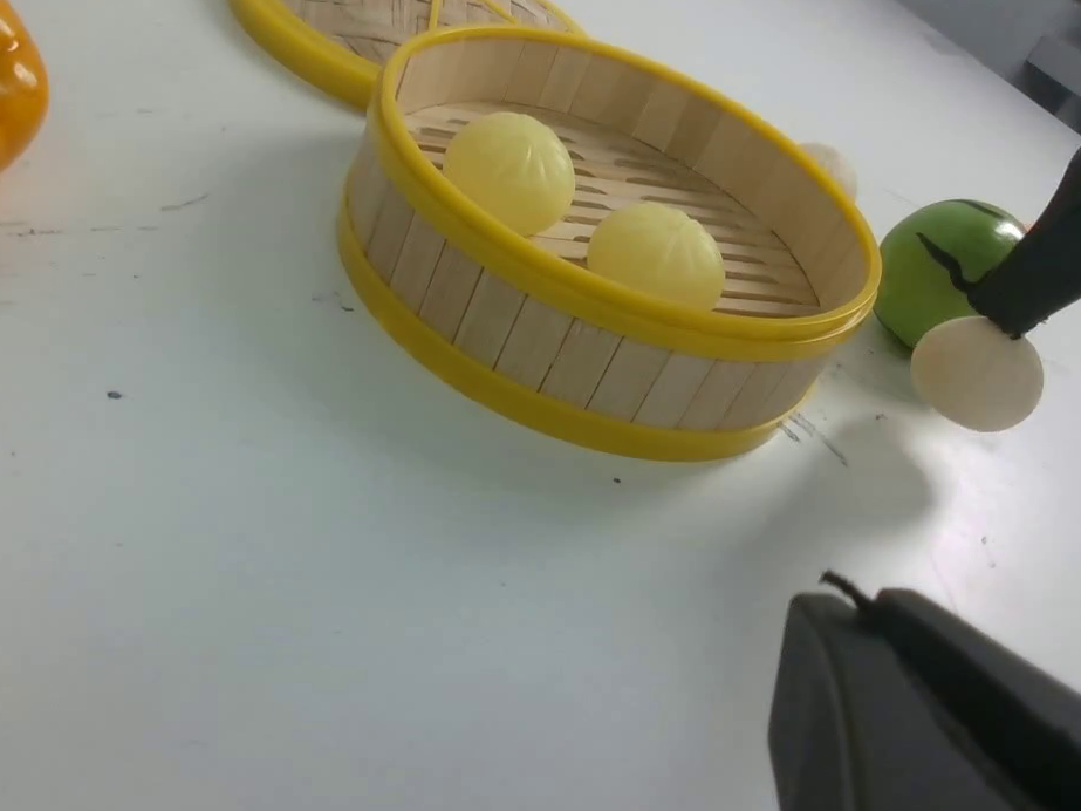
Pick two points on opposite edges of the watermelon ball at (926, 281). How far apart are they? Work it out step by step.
Actual size ≈ 6.9 cm
Endpoints: (895, 334), (974, 201)
Size in the image = √((974 − 895)² + (334 − 201)²) = 155 px
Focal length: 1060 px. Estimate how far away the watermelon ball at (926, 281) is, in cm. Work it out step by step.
Distance from the camera = focal length × actual size / size in the image = 1060 × 6.9 / 155 = 47.2 cm
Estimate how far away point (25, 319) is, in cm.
34.6
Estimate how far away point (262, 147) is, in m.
0.48
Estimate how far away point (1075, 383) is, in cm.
57.5
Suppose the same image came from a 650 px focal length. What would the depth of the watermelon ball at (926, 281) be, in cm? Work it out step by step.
Distance from the camera = focal length × actual size / size in the image = 650 × 6.9 / 155 = 28.9 cm
